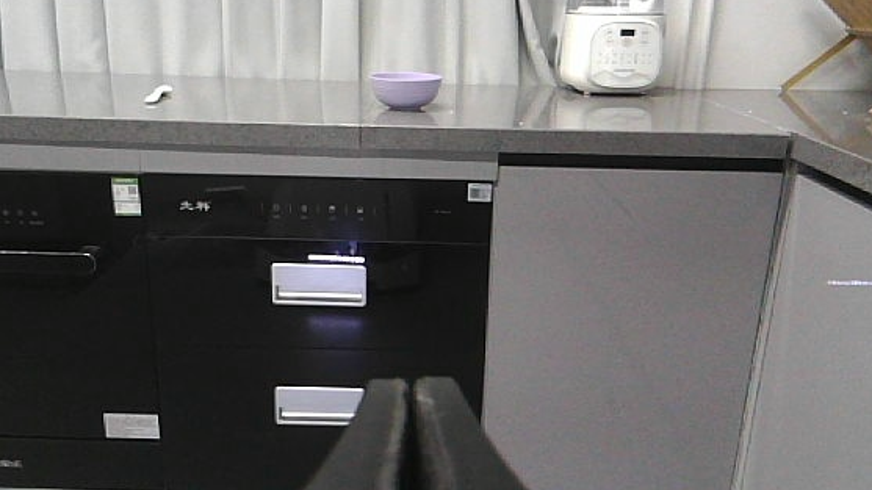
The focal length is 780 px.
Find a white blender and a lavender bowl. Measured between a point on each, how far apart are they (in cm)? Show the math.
White blender: at (612, 22), depth ≈ 161.1 cm
Lavender bowl: at (407, 90), depth ≈ 137.4 cm
Offset across the image ≈ 45.6 cm
Depth offset = 161.1 - 137.4 = 23.7 cm
Total distance = √(offset across the image² + depth offset²) = √(45.6² + 23.7²) = 51.4 cm
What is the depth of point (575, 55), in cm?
168.4
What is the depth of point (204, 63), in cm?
188.2
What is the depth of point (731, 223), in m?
1.29
